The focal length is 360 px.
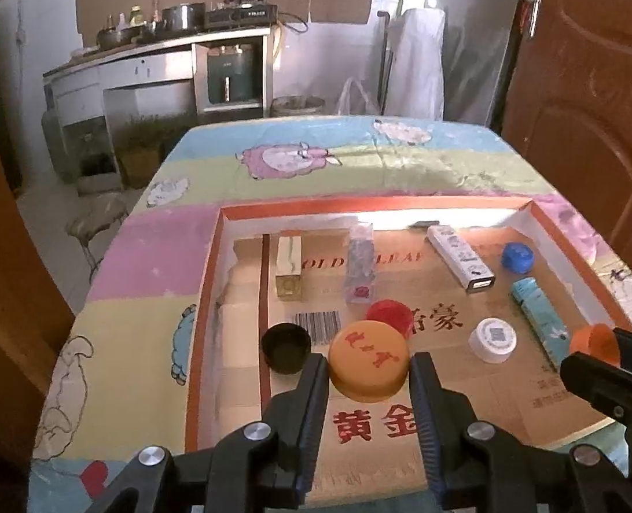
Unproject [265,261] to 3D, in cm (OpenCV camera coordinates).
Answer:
(-4.0, 0.4, 28.1)

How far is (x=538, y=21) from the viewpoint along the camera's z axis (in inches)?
27.61

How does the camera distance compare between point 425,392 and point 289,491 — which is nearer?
point 289,491

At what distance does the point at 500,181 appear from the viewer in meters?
0.409

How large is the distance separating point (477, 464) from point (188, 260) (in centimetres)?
27.2

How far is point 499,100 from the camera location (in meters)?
1.043

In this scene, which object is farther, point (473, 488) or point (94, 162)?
point (94, 162)

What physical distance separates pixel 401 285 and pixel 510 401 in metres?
0.116

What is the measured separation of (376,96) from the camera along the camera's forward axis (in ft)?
6.233

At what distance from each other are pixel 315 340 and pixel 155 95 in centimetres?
189.5

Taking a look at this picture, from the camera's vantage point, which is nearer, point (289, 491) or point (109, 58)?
point (289, 491)

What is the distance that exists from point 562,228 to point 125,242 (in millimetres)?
461

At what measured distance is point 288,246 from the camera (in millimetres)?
267

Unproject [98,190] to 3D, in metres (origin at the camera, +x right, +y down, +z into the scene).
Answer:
(-1.254, -0.378, 1.725)

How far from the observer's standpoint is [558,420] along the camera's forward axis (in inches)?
6.52

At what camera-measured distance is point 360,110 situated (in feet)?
4.101

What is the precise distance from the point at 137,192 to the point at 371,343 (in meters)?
1.885

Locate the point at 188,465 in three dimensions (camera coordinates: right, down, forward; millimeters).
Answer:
(-32, 48, 70)

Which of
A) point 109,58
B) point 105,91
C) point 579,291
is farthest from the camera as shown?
point 105,91

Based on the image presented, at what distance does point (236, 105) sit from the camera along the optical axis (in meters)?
1.574

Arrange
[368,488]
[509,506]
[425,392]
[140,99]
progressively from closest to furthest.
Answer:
1. [509,506]
2. [425,392]
3. [368,488]
4. [140,99]

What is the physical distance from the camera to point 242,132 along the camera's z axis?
527 millimetres

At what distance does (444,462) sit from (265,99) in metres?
1.685
